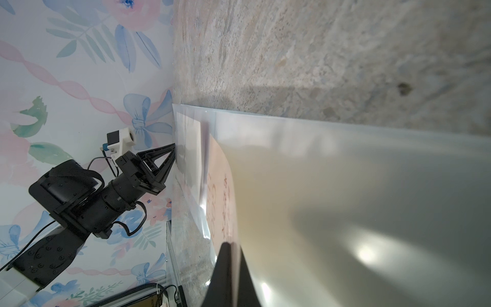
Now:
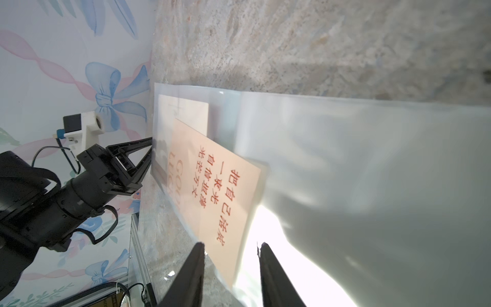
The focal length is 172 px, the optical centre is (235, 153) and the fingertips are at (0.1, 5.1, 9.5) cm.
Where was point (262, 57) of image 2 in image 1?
[243, 80]
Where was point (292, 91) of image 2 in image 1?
[265, 108]
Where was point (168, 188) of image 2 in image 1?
[187, 195]
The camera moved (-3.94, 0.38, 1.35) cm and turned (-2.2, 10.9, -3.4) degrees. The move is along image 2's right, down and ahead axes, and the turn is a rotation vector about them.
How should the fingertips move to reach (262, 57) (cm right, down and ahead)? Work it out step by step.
Same point in image 1: (243, 80)
Lens distortion: small
Corrected for the turn = (243, 80) rotated by (2.2, -10.9, 3.4) degrees = (215, 71)
Parallax in x = 215 − 262 = -47 px
Pixels from centre = 215 − 235 = -20 px
Depth = (focal length × move right − pixels from centre × move ahead) ÷ parallax = (172 × (-3.94) − (-20) × 1.35) ÷ (-47) = (-677.68 − (-27)) ÷ (-47) = -650.68 ÷ (-47) = 13.8 cm
Right of the camera ≈ 2.2 cm
Down from the camera ≈ -7.1 cm
Offset = (right, down, depth) − fingertips = (2.2, -7.1, 13.8) − (0.1, 5.1, 9.5) = (2.1, -12.2, 4.3) cm
Would closing now pinch that exact spot? no
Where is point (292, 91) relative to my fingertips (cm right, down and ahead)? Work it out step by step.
Same point in image 1: (265, 108)
Lens distortion: small
Corrected for the turn = (265, 108) rotated by (2.2, -10.9, 3.4) degrees = (235, 103)
Parallax in x = 235 − 292 = -57 px
Pixels from centre = 235 − 235 = 0 px
Depth = (focal length × move right − pixels from centre × move ahead) ÷ parallax = (172 × (-3.94) − 0 × 1.35) ÷ (-57) = (-677.68 − 0) ÷ (-57) = -677.68 ÷ (-57) = 11.9 cm
Right of the camera ≈ 4.0 cm
Down from the camera ≈ -4.0 cm
Offset = (right, down, depth) − fingertips = (4.0, -4.0, 11.9) − (0.1, 5.1, 9.5) = (3.9, -9.1, 2.4) cm
Would closing now pinch that exact spot? no
